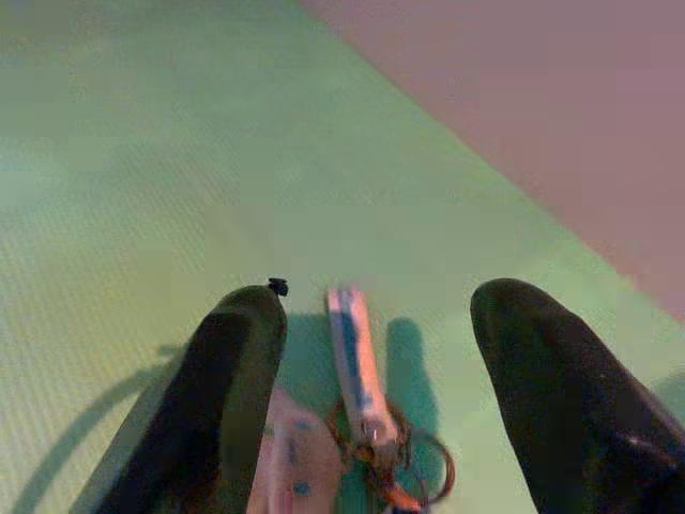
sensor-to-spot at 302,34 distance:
31cm
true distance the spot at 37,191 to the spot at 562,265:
26cm
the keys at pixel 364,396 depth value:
15cm
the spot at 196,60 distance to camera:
28cm
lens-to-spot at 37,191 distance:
20cm
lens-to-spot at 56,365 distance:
16cm
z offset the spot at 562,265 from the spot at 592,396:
16cm
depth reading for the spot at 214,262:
19cm
